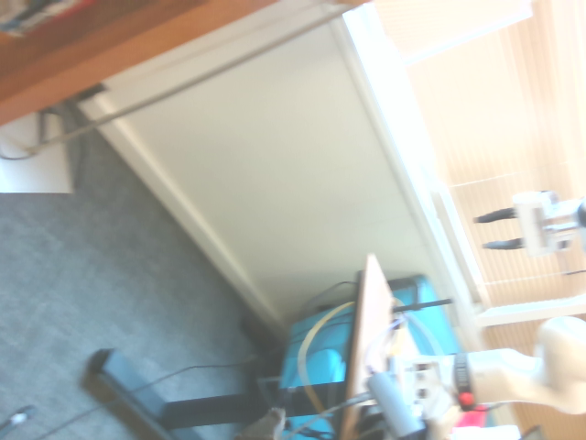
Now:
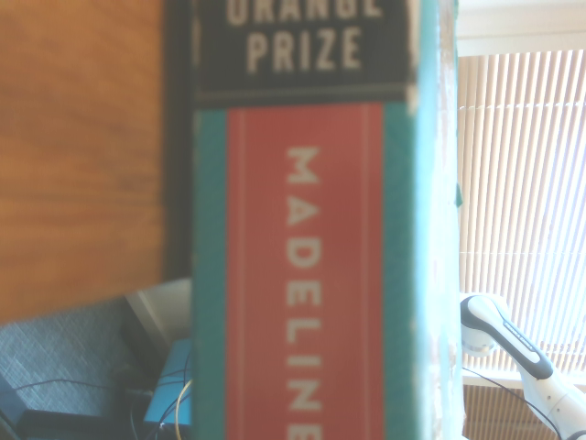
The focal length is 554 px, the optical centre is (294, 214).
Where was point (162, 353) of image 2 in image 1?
[283, 341]
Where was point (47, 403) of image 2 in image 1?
[187, 398]
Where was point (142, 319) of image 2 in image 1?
[256, 311]
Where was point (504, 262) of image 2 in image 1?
out of view
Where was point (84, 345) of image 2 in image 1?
[209, 341]
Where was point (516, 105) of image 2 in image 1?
out of view
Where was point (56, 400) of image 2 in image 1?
[195, 394]
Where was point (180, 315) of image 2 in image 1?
[291, 299]
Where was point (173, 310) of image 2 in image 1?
[282, 295]
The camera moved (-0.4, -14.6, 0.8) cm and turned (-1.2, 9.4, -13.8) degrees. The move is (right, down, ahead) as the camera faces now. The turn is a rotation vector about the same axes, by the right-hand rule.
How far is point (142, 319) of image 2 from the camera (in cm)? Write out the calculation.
In image 1: (256, 311)
Lens distortion: small
Without the rotation = (256, 311) rotated by (1.2, -9.4, 13.8) degrees = (142, 279)
Shift in y = 279 - 319 = -40 px
Pixels from centre = 279 - 214 = 65 px
Depth = (focal length * move down - pixels from centre * move ahead) / shift = (554 * (-14.6) - 65 * 0.8) / (-40) = (-8088.4 - 52) / (-40) = -8140.4 / (-40) = 203.5 cm
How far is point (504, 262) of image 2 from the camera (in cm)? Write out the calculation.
In image 1: out of view, so can't triangulate
Depth: about 142.2 cm
